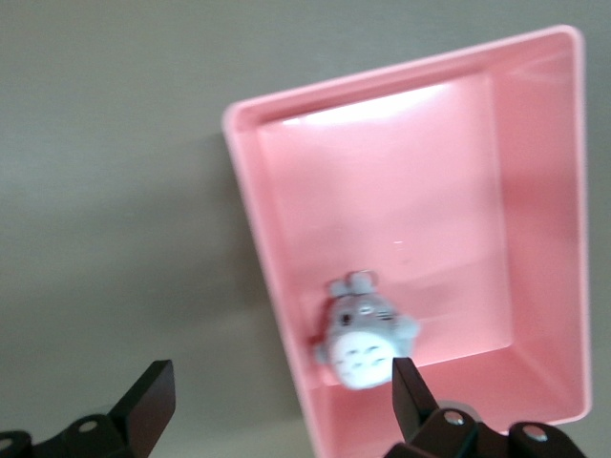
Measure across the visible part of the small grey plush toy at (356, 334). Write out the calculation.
Real span ~ 8.4 cm
Endpoints: (328, 363), (390, 302)
Apparent span = sqrt((390 - 328)**2 + (363 - 302)**2) = 87 px
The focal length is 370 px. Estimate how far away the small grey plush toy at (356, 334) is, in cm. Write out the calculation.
Depth = focal length * real span / apparent span = 370 * 8.4 / 87 = 35.7 cm
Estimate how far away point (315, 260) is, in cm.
38.1
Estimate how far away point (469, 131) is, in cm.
34.9
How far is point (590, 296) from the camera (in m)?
0.404
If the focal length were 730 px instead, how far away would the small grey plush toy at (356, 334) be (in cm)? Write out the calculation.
Depth = focal length * real span / apparent span = 730 * 8.4 / 87 = 70.5 cm
